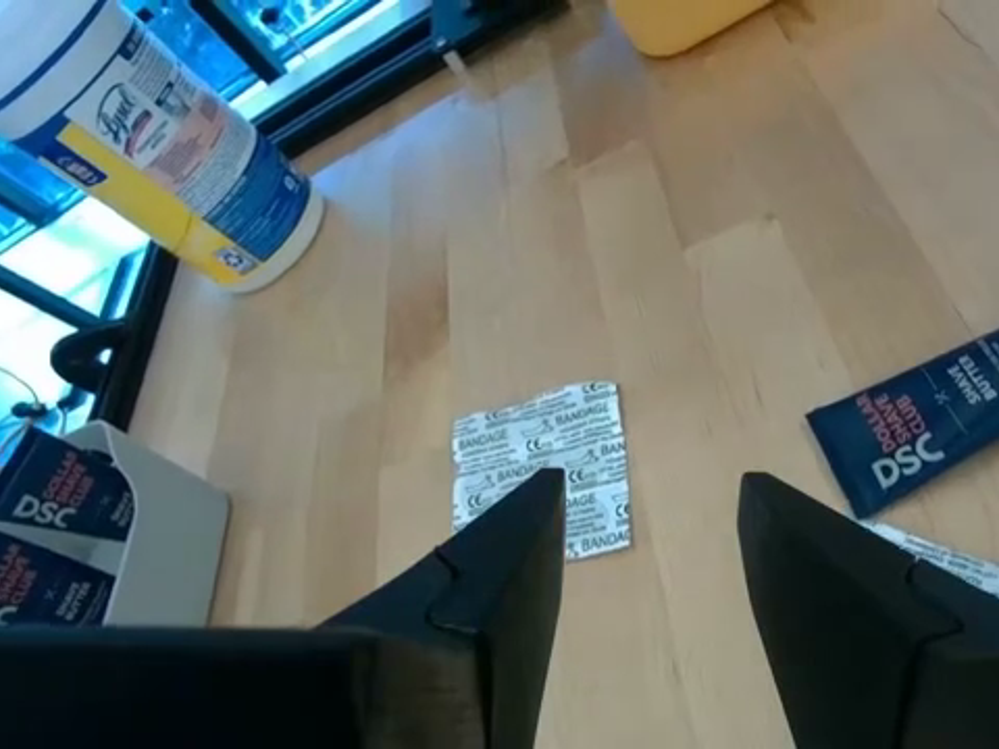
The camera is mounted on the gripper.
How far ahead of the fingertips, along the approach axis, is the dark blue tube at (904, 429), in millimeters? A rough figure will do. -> 120
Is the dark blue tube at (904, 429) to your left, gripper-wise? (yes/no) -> No.
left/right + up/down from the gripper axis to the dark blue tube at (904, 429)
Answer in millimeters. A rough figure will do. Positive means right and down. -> [100, 41]
